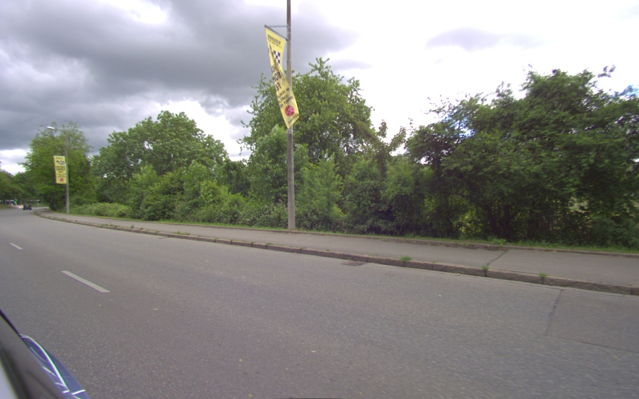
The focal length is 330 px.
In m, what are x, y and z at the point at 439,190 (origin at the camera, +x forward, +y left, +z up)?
(10.95, -4.11, 0.26)

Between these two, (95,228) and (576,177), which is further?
(95,228)

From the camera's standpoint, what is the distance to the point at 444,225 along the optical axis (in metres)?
10.7

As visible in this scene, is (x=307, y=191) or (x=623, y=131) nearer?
(x=623, y=131)

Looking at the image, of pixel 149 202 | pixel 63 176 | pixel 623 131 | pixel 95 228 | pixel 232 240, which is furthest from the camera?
pixel 63 176

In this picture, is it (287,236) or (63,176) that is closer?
(287,236)

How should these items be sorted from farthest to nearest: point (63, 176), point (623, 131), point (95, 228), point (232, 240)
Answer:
point (63, 176) → point (95, 228) → point (232, 240) → point (623, 131)

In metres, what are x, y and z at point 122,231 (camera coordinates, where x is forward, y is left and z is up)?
(18.71, 10.80, -1.82)

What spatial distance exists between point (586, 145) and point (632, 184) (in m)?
1.71

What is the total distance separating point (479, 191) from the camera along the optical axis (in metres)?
9.48

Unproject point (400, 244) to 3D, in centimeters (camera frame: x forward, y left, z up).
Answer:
(940, -245, -129)

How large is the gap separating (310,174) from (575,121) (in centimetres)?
1022

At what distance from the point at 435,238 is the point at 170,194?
70.7ft

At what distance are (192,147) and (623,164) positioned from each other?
149ft

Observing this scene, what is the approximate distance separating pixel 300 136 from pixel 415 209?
14201 millimetres

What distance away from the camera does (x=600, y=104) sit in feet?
26.5

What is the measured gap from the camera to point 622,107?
7700 mm

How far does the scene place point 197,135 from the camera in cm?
5085

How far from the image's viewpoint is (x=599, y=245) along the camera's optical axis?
27.1 ft

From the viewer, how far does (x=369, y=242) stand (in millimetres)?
9972

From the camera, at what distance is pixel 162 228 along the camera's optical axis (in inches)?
731

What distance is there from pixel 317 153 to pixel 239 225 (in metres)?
10.2

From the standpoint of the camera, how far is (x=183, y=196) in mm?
25338
